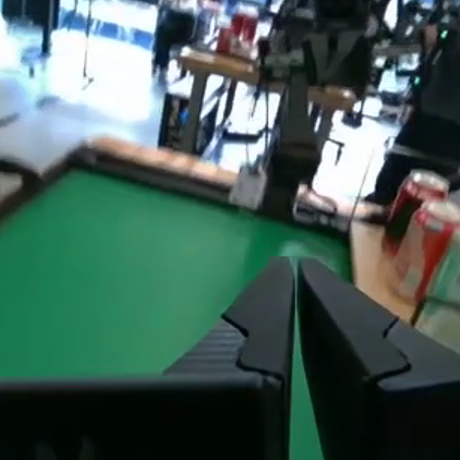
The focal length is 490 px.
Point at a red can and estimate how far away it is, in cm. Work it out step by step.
Pixel: (439, 219)
Edges: (397, 292), (449, 202)
Apparent size = sqrt((449 - 397)**2 + (292 - 202)**2) = 104 px
Real size ~ 12.8 cm
Depth = focal length * real size / apparent size = 490 * 12.8 / 104 = 60.3 cm
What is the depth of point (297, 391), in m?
0.510
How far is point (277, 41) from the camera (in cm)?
57.0
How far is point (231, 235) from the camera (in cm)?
77.0
